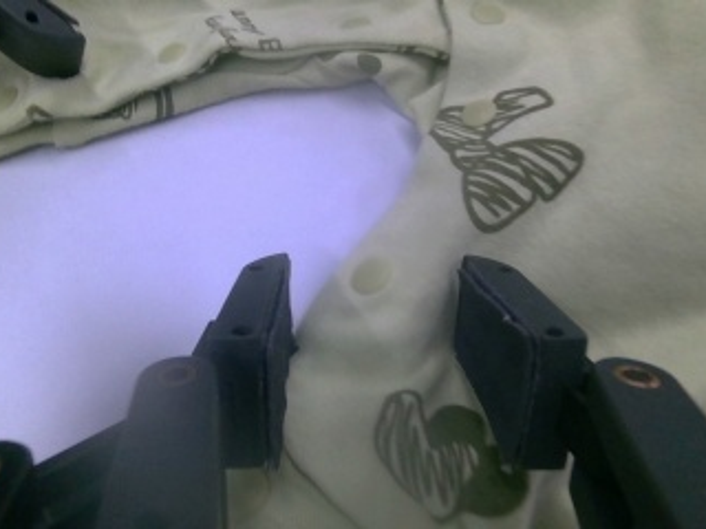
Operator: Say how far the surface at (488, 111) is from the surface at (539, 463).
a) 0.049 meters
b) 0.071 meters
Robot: b
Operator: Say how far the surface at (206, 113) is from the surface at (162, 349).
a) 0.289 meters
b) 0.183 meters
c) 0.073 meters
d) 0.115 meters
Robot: c
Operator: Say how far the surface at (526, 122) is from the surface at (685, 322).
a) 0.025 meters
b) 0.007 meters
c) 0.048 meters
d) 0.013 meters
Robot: c
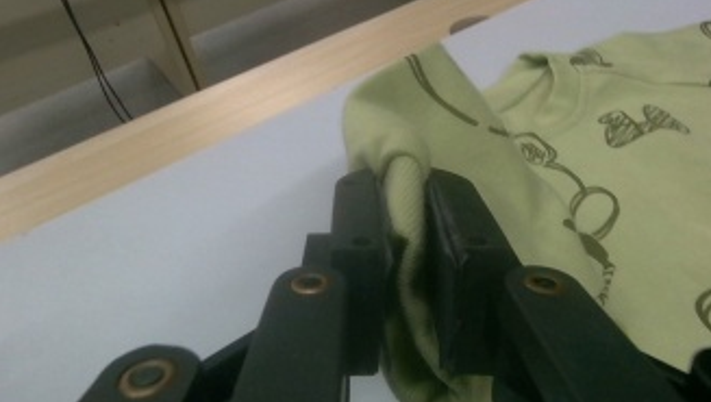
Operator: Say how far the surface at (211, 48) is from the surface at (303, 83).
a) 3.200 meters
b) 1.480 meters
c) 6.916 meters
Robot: b
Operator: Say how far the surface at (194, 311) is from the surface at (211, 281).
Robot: 0.016 meters
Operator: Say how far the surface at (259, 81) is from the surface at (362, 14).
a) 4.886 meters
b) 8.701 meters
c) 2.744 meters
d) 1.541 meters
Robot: d
